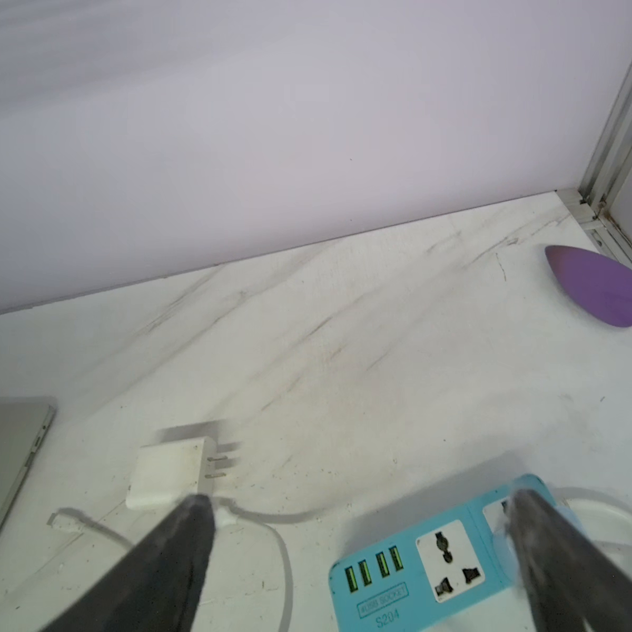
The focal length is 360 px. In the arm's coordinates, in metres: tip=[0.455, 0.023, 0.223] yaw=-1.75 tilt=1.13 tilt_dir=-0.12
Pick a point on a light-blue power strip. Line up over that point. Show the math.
Light-blue power strip: at (385, 593)
Spot straight below the gripper: (394, 568)
Offset right in the picture ≈ -0.006 m
Offset up in the picture ≈ -0.012 m
Picture right, in the arm's axes = (cos(yaw), sin(yaw)) = (cos(-1.75), sin(-1.75)) = (-0.178, -0.984)
Picture up, in the arm's axes = (-sin(yaw), cos(yaw)) = (0.984, -0.178)
Move = offset right × picture right + offset up × picture up = -0.006 × (-0.178, -0.984) + (-0.012) × (0.984, -0.178) = (-0.011, 0.008) m
Goal = tip + move = (0.455, 0.023) + (-0.011, 0.008) = (0.444, 0.031) m
Length of the move = √((-0.011)² + 0.008²) = 0.014 m
Lined up before the move (within 0.02 m)? 0.014 < 0.02, so yes
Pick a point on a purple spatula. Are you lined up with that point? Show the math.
Purple spatula: at (603, 286)
Spot straight below the gripper: (394, 568)
Offset right in the picture ≈ 0.218 m
Offset up in the picture ≈ 0.214 m
Picture right, in the arm's axes = (cos(yaw), sin(yaw)) = (cos(-1.75), sin(-1.75)) = (-0.178, -0.984)
Picture up, in the arm's axes = (-sin(yaw), cos(yaw)) = (0.984, -0.178)
Move = offset right × picture right + offset up × picture up = 0.218 × (-0.178, -0.984) + 0.214 × (0.984, -0.178) = (0.172, -0.253) m
Goal = tip + move = (0.455, 0.023) + (0.172, -0.253) = (0.627, -0.230) m
Length of the move = √(0.172² + (-0.253)²) = 0.306 m
Lined up (within 0.02 m)? 0.306 ≥ 0.02, so no
